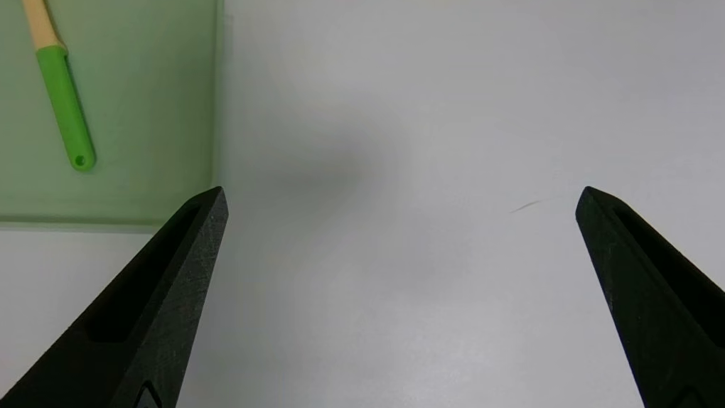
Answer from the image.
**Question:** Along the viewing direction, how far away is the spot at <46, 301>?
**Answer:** Estimated at 0.286 m.

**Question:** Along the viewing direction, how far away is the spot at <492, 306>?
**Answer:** Estimated at 0.298 m.

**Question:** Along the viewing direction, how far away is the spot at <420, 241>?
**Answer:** Estimated at 0.299 m.

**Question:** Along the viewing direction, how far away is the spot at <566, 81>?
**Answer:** Estimated at 0.309 m.

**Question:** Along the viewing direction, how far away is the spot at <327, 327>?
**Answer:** Estimated at 0.293 m.

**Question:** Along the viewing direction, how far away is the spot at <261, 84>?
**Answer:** Estimated at 0.300 m.

